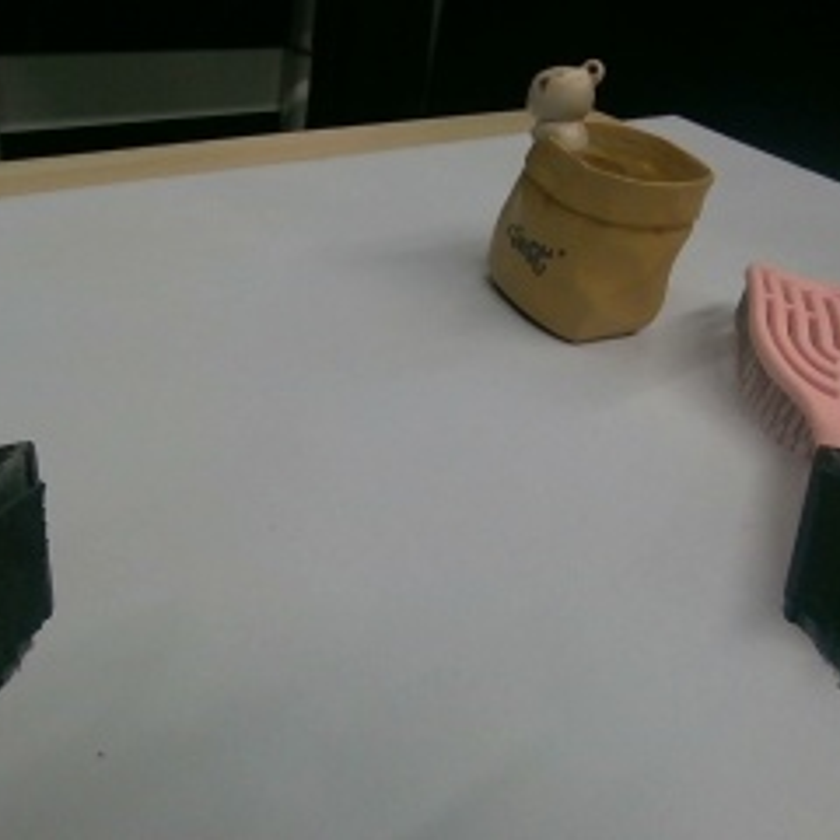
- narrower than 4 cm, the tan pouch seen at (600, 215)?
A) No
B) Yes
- A
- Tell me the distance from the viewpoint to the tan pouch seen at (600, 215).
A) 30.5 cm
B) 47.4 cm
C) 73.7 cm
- A
